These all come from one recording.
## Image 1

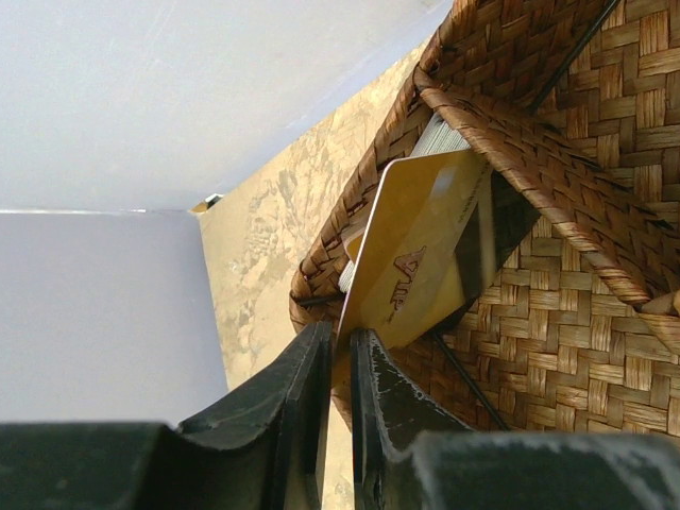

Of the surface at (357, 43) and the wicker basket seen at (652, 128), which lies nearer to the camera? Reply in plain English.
The wicker basket seen at (652, 128), by the look of it.
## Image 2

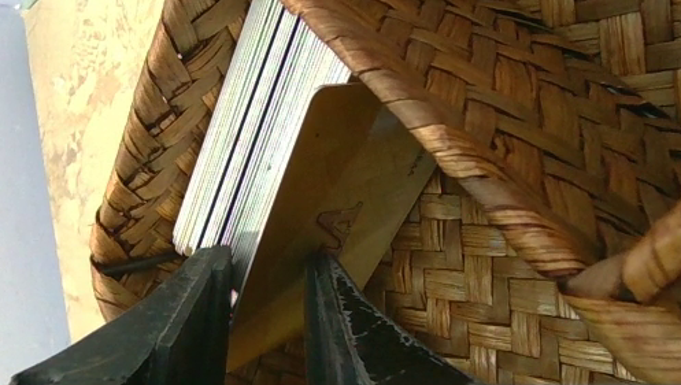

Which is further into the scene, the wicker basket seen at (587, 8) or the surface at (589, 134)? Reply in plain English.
The wicker basket seen at (587, 8) is further.
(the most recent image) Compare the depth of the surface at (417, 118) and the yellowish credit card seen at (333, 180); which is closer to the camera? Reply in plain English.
The surface at (417, 118) is nearer the lens.
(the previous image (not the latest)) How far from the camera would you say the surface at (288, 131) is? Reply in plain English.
About 31.6 cm.
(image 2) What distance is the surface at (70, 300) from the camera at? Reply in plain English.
The camera is 39.3 cm from the surface at (70, 300).
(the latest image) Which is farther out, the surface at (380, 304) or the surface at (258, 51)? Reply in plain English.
That would be the surface at (380, 304).
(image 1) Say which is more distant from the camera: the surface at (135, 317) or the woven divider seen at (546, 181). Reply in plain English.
I'd go with the surface at (135, 317).
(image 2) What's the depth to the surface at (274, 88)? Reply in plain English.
About 12.2 cm from the camera.
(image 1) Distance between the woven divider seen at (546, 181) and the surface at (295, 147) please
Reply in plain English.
I get 22.1 cm.
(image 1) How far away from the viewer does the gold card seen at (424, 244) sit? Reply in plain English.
Close to 14.1 cm.
